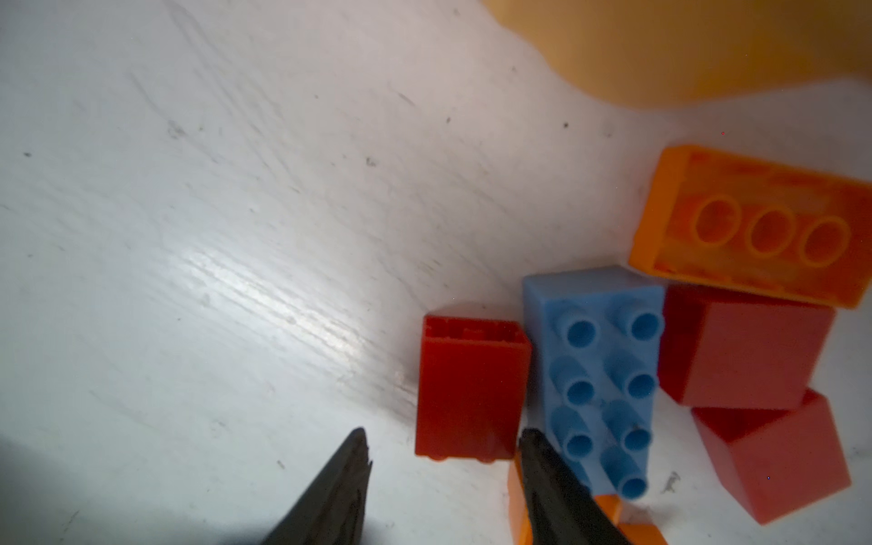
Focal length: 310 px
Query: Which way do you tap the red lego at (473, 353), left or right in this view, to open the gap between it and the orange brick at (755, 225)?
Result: Left.
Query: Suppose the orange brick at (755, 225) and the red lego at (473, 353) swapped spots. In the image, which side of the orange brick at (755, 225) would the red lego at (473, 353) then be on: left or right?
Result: Right.
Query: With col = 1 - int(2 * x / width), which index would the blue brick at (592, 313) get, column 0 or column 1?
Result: Column 0.
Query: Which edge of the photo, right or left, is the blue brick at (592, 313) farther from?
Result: Left.
